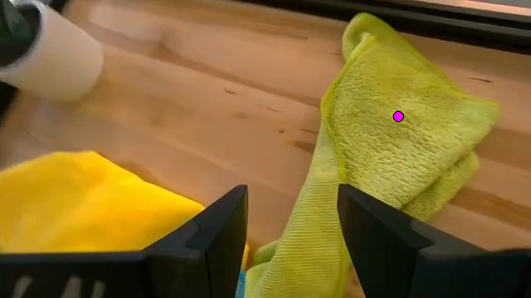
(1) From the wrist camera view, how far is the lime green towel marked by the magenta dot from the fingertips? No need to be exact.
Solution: The lime green towel marked by the magenta dot is 6 inches away.
